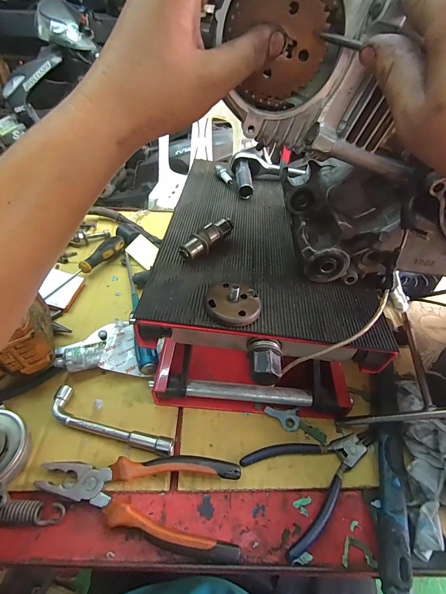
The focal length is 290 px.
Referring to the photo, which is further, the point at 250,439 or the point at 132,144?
the point at 250,439

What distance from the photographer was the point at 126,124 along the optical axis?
0.174 meters

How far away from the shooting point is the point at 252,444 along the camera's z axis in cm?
32.8

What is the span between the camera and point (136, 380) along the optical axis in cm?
37.8

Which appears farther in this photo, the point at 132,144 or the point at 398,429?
the point at 398,429

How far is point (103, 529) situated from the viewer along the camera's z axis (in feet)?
0.897

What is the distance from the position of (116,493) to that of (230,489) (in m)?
0.117

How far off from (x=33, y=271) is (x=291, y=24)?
0.236m

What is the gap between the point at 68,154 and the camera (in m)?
0.172

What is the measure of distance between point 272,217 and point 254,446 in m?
0.281

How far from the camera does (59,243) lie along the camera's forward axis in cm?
20.2

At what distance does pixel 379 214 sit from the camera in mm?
255

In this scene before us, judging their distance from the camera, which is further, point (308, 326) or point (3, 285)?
point (308, 326)

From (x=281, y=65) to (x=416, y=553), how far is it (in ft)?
1.410

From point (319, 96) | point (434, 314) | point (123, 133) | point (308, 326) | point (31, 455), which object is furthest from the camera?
point (434, 314)

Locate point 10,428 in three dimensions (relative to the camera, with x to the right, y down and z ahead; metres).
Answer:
(-0.214, 0.133, 0.292)

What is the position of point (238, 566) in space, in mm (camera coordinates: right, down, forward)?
(14, 243, 260)

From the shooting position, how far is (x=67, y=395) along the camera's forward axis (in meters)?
0.346

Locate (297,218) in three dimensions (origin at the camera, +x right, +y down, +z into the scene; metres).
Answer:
(0.099, -0.103, 0.382)

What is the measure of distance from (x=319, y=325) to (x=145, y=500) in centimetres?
24.6

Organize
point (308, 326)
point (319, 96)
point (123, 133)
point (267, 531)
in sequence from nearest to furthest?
point (123, 133), point (319, 96), point (308, 326), point (267, 531)

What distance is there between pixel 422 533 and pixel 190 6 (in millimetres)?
447

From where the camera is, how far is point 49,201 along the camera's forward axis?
0.589ft
